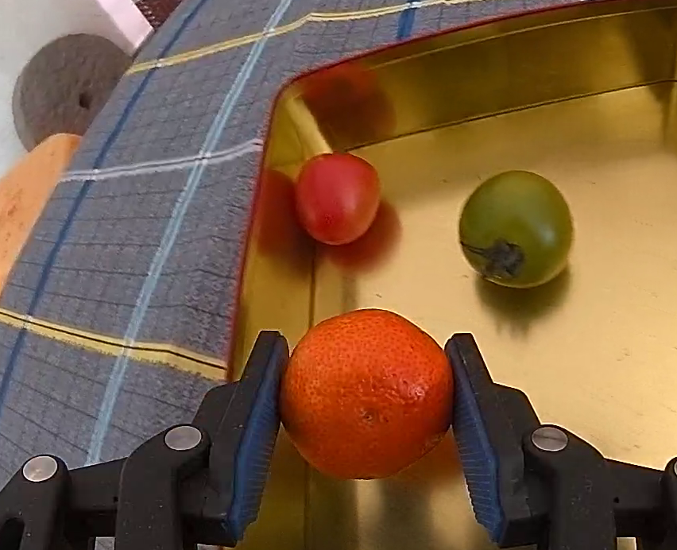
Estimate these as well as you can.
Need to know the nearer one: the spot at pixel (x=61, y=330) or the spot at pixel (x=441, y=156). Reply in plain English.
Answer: The spot at pixel (x=441, y=156) is in front.
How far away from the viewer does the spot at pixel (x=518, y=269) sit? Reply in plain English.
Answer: Its depth is about 134 mm.
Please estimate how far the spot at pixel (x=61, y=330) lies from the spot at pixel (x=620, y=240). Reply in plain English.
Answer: Roughly 268 mm.
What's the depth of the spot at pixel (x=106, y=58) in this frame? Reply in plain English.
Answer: About 1330 mm from the camera.
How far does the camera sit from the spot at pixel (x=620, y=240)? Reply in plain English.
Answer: The camera is 147 mm from the spot at pixel (x=620, y=240).
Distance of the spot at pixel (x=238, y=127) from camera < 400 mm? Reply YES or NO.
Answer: YES
